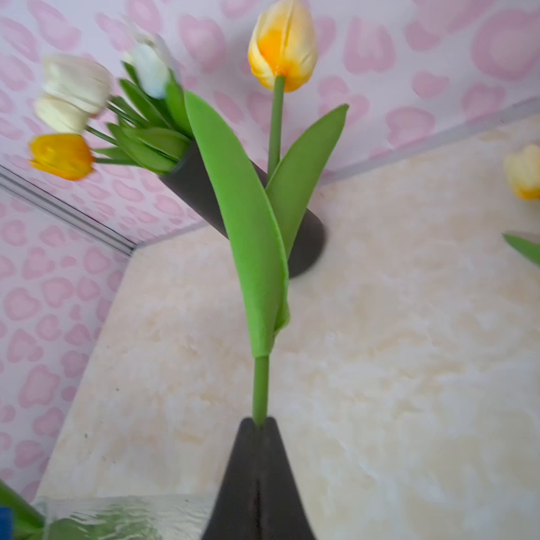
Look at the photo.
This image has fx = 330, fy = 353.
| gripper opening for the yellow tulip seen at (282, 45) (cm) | 3 |
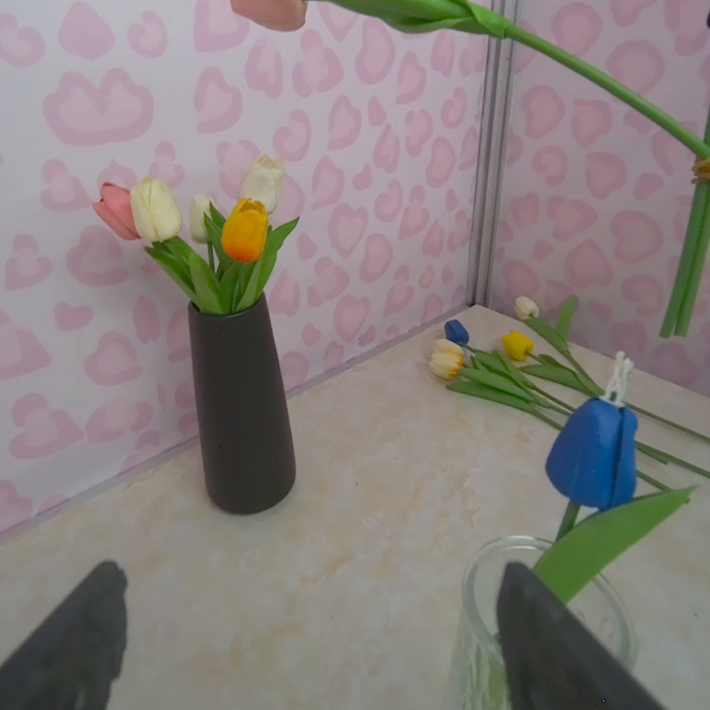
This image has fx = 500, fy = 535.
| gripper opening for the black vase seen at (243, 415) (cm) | 9 |
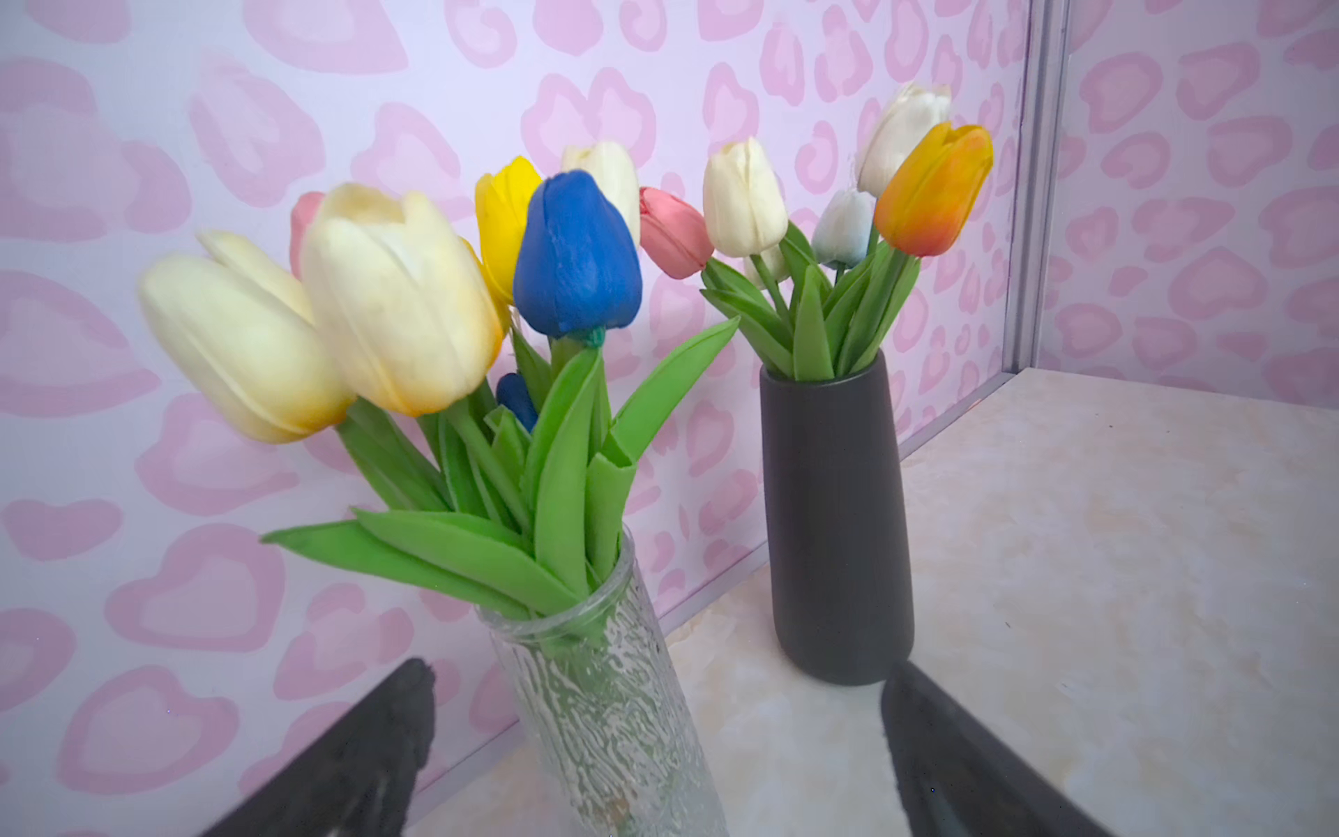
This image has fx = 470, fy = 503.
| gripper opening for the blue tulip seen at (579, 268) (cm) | 3 |
